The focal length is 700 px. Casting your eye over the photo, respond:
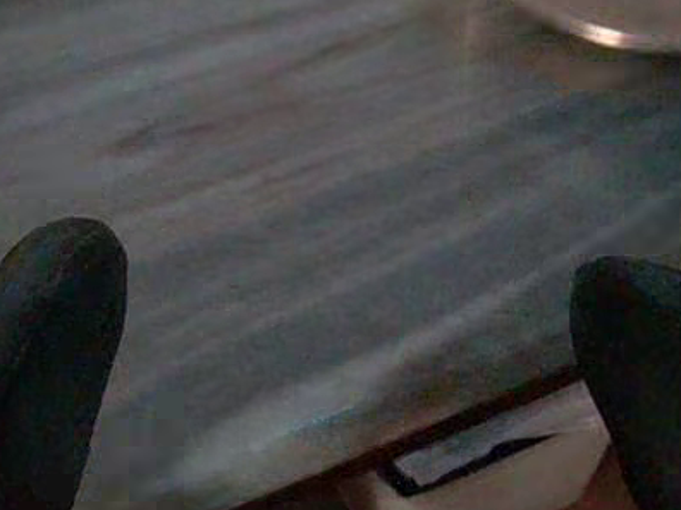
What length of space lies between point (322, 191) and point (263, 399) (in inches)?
2.55

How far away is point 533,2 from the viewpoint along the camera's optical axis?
0.22m

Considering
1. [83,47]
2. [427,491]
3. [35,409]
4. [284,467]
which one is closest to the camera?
[35,409]

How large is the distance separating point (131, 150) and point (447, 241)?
0.317ft

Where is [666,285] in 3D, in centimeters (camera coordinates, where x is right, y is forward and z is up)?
(4.0, 8.8, -0.4)

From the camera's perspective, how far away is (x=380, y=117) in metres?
0.20

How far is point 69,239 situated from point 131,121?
134 mm

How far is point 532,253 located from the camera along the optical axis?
0.521 feet

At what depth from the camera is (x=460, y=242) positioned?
16.2 cm

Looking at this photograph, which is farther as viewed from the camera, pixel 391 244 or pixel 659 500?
pixel 391 244

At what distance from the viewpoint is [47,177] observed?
0.621ft

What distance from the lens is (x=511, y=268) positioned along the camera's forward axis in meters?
0.16

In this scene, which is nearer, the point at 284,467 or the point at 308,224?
the point at 284,467

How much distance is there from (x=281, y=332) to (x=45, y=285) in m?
0.07

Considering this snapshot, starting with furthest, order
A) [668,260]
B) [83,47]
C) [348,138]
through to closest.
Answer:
[83,47]
[348,138]
[668,260]

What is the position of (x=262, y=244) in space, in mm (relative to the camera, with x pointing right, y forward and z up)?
(-19, 164, 2)

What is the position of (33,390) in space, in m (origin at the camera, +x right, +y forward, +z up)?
(-0.031, 0.069, -0.014)

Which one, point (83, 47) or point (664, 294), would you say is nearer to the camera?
point (664, 294)

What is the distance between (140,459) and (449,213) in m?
0.09

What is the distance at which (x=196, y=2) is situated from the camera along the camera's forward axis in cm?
28.2

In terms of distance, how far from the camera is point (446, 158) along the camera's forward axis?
18.7 centimetres

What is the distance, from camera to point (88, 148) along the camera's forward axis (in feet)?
0.65
